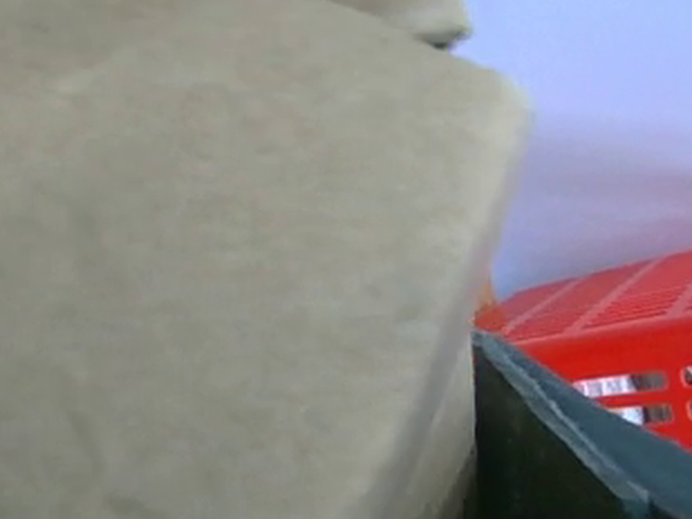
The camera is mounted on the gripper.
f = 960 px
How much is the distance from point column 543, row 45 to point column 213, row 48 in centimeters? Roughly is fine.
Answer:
64
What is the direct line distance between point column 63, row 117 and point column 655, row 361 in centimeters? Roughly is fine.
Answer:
41
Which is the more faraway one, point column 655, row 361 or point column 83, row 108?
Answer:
point column 655, row 361
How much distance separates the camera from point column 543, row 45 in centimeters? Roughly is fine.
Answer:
69
